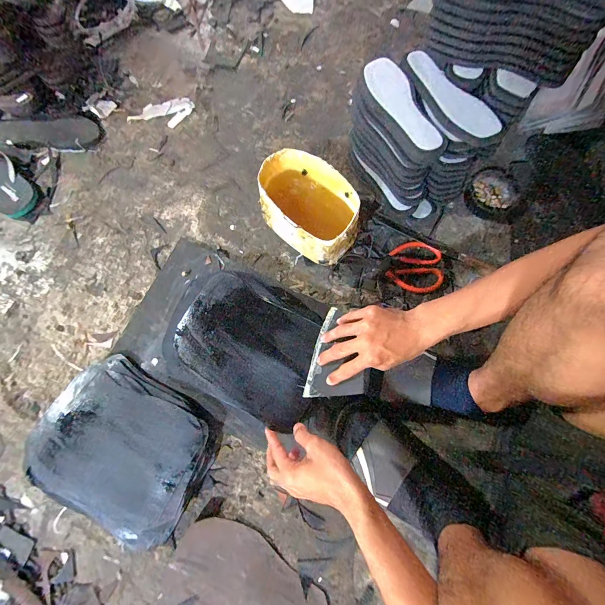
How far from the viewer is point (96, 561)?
1.671ft

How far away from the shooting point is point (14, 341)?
1.963 feet

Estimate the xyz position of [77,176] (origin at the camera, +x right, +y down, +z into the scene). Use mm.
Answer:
(-496, -278, 691)

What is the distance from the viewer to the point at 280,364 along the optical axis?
51.5 centimetres

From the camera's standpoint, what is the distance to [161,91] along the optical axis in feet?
2.529

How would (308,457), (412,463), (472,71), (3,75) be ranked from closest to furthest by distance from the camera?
(308,457), (412,463), (472,71), (3,75)

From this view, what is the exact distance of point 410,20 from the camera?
80.3 centimetres

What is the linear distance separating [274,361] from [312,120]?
23.04 inches

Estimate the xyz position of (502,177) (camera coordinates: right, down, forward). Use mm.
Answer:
(438, -273, 687)

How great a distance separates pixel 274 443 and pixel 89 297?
48.0 cm

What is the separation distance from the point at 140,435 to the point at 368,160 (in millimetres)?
665

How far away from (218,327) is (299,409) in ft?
0.622

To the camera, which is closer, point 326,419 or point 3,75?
point 326,419

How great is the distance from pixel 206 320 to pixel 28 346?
1.219ft

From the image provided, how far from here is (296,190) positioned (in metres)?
0.610

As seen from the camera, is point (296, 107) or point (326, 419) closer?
point (326, 419)

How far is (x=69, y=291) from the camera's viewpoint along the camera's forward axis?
633 mm

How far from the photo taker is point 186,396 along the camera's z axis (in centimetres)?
55.6

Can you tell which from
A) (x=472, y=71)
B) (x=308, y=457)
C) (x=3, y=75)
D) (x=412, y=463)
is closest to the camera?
(x=308, y=457)

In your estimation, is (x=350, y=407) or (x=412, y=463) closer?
(x=412, y=463)

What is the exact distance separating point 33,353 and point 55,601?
41.9 cm

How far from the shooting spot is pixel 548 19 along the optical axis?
50.8 centimetres

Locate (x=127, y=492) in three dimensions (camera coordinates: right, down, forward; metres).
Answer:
(-0.266, 0.288, 0.476)
